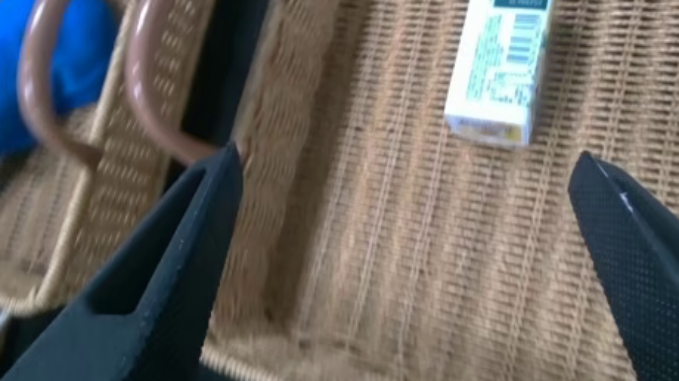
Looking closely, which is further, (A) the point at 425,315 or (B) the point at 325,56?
(B) the point at 325,56

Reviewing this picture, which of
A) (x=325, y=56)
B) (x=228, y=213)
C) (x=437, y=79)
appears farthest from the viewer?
(x=325, y=56)

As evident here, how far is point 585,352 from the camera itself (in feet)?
0.76

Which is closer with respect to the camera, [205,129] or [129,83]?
[129,83]

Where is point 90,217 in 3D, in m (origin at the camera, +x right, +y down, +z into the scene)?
(-0.150, 0.017, 0.299)

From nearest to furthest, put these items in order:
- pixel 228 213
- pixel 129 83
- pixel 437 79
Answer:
pixel 228 213 → pixel 129 83 → pixel 437 79

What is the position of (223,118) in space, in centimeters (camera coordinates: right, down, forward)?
(-8.1, -5.1, 34.5)

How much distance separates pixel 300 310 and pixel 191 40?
0.21 metres

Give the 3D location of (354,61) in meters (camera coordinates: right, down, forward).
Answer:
(0.010, -0.083, 0.309)

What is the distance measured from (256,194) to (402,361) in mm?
123

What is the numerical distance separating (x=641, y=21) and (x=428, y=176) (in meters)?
0.14

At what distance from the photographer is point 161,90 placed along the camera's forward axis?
0.34 metres

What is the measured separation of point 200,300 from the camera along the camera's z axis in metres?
0.10

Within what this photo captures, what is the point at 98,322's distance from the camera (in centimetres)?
8.0

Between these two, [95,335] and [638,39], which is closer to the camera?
[95,335]

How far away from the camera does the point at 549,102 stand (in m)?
0.26

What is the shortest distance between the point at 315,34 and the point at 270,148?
7.7 cm

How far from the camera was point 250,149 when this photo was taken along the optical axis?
0.853 feet

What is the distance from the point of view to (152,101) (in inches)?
8.63

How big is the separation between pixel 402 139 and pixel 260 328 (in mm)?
140

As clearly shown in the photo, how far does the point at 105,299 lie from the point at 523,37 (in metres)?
0.21

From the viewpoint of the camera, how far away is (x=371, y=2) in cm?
31.2

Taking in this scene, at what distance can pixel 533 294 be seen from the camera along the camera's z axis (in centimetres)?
24.6
